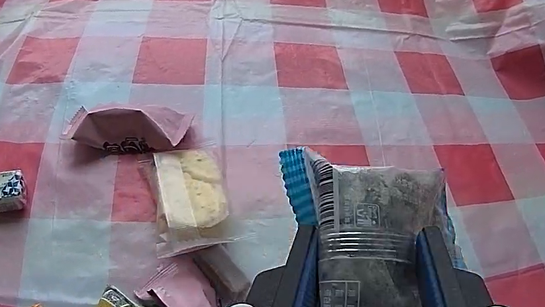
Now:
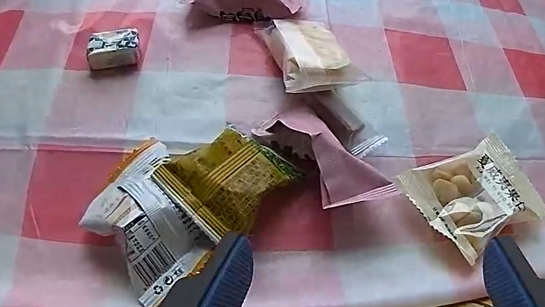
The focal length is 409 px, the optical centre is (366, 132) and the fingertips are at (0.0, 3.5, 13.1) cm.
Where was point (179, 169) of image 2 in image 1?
out of view
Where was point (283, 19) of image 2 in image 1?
[165, 152]
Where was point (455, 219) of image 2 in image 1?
out of view
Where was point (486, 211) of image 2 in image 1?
out of view
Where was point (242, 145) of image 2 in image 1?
out of view
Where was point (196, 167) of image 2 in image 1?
out of view
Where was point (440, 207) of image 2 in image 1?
out of view
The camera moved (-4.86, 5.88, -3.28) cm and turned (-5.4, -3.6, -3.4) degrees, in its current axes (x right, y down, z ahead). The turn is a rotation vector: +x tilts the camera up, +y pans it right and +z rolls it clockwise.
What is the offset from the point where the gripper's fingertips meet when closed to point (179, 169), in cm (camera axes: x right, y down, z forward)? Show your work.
Same point in image 1: out of view, so can't triangulate
Depth: about 16.9 cm
Right of the camera: about -8.4 cm
Down from the camera: about 1.6 cm
Offset = (right, down, depth) - fingertips = (-8.4, 1.6, 16.9) - (0.0, 3.5, 13.1) = (-8.4, -1.9, 3.8) cm
Between the fingers? no
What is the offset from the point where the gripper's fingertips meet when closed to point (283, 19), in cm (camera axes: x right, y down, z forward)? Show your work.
Same point in image 1: (165, 152)
Lens distortion: too large to triangulate
Depth: about 26.0 cm
Right of the camera: about -5.5 cm
Down from the camera: about -7.5 cm
Offset = (right, down, depth) - fingertips = (-5.5, -7.5, 26.0) - (0.0, 3.5, 13.1) = (-5.5, -11.0, 12.9) cm
Between the fingers? no
